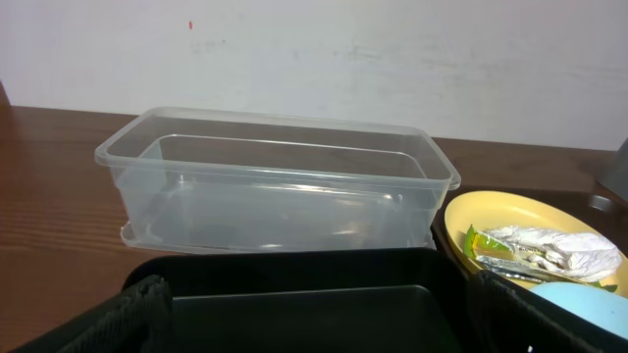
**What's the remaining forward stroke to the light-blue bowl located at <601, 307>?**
Roughly 106 mm ahead of the tips.

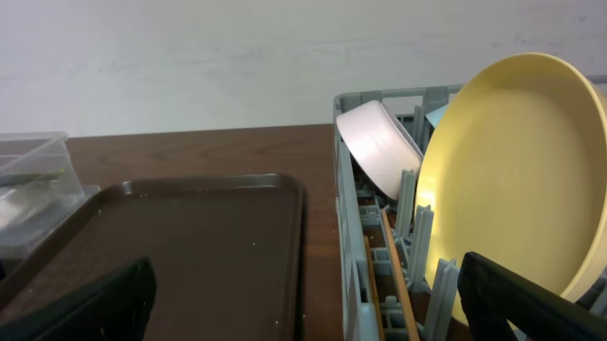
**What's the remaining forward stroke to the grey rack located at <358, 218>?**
Roughly 113 mm ahead of the tips.

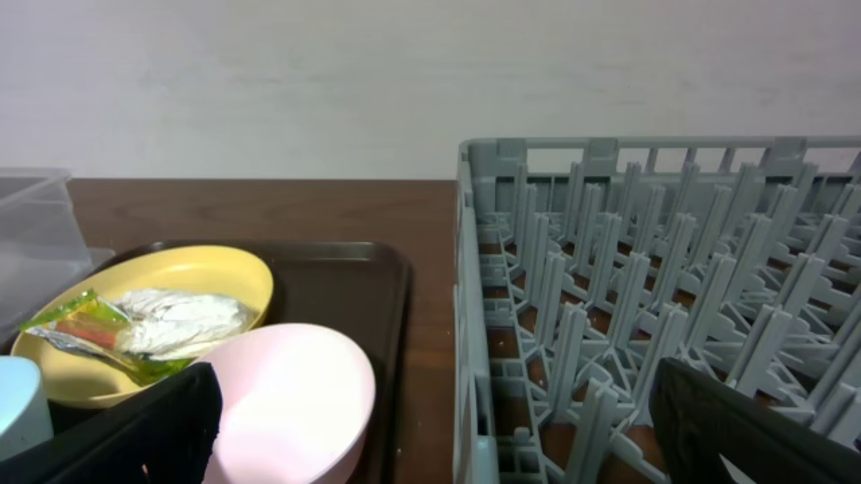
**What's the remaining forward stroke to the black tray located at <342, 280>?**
Roughly 287 mm ahead of the tips.

